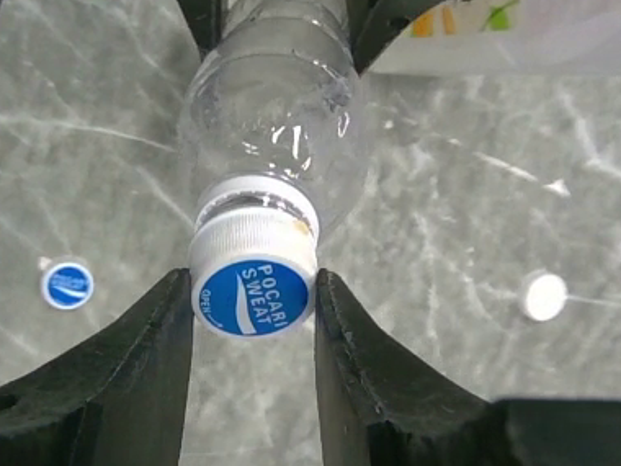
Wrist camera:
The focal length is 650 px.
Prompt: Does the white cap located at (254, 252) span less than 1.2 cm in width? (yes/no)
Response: no

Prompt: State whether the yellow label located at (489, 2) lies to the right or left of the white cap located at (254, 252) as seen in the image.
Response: right

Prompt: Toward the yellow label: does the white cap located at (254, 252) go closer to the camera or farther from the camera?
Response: farther

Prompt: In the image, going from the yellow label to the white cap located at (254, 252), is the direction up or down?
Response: down

